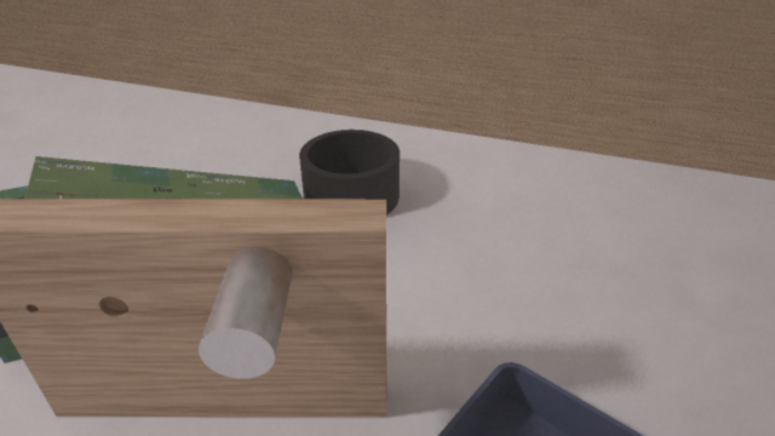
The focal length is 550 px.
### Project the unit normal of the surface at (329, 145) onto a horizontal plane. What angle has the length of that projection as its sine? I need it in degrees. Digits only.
90

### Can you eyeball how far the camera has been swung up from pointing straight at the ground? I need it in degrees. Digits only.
54

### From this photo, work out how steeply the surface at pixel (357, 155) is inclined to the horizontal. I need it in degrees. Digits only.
90

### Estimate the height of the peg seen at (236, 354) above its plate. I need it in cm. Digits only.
5.1

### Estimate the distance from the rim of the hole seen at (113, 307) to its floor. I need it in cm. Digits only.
0.5

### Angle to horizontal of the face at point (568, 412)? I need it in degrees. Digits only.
90

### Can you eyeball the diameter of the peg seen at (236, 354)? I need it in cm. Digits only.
3.0

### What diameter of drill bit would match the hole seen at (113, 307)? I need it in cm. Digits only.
1.4

